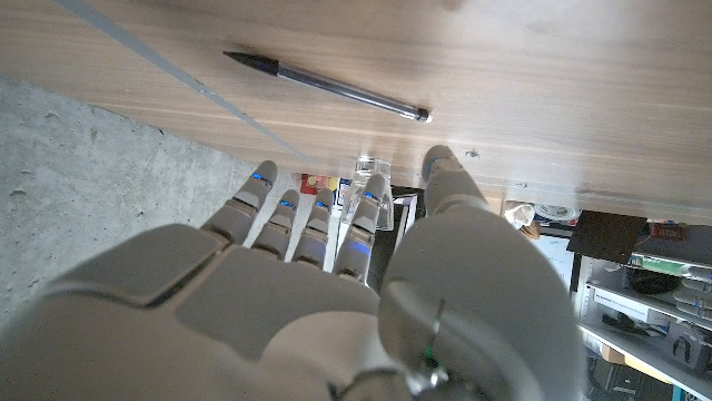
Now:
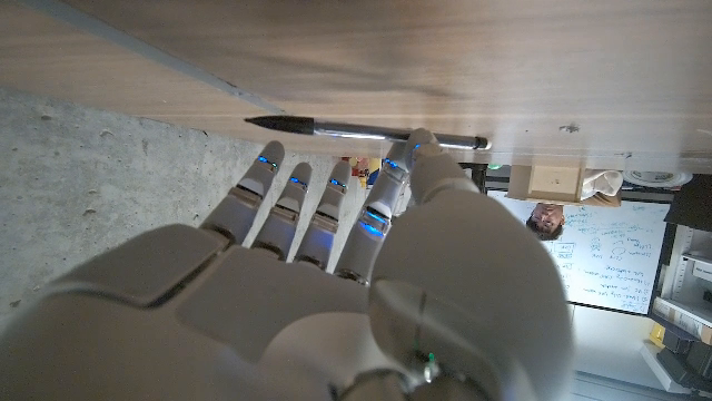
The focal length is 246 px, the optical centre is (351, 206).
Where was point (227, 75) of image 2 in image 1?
[197, 72]
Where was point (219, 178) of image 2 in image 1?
[171, 178]
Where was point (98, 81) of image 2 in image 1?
[62, 61]
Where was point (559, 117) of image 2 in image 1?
[461, 142]
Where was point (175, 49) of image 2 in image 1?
[154, 43]
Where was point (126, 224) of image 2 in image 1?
[59, 211]
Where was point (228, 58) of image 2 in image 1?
[200, 57]
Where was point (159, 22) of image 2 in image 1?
[147, 20]
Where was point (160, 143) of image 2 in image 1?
[111, 134]
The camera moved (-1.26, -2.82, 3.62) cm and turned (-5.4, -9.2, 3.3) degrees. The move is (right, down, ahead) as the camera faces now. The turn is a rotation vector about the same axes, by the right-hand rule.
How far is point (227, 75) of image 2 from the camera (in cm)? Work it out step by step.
Match in image 1: (197, 72)
Lens distortion: small, but non-square pixels can throw off triangulation
Depth ≈ 15.7 cm
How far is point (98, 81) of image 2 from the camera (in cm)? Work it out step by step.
Match in image 1: (62, 61)
Lens distortion: small, but non-square pixels can throw off triangulation
Depth ≈ 18.8 cm
